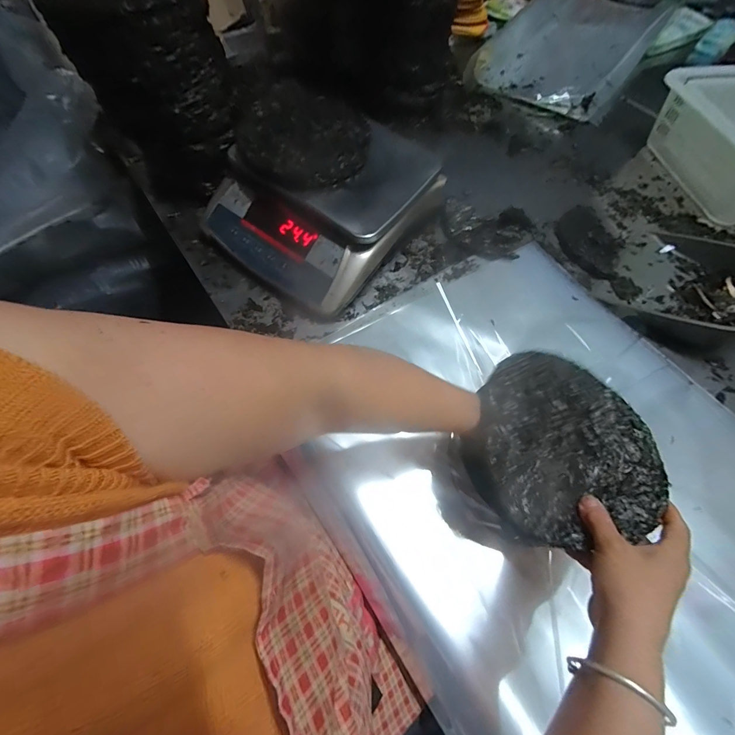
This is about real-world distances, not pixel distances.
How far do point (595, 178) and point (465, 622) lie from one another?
2.733 feet

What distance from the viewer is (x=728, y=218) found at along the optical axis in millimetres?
659

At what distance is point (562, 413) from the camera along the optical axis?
371 mm

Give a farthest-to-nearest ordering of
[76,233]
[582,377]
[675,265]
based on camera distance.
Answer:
[76,233], [675,265], [582,377]

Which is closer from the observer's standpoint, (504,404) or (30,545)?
(30,545)

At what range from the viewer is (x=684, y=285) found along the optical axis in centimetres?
58.3

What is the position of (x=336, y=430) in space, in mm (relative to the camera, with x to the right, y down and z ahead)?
(-27, 55, 304)

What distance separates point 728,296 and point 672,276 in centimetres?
7.9

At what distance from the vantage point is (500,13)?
0.979m

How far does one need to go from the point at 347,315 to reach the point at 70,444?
436mm

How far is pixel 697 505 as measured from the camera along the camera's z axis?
1.396ft

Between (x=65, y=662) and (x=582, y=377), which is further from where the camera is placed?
(x=582, y=377)

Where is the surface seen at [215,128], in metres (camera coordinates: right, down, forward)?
(-0.249, -0.391, 0.577)

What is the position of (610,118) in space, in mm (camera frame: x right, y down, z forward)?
(558, -570, 808)

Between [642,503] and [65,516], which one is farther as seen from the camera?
[642,503]

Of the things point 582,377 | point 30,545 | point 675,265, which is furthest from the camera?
point 675,265

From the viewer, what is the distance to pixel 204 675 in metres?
0.146

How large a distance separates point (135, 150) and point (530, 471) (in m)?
0.884

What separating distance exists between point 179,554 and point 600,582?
0.323 m

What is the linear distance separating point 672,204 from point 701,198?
84 mm

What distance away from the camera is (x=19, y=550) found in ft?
0.351

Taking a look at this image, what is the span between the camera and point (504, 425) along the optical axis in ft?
1.110

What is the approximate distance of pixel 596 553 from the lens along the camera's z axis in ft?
0.995
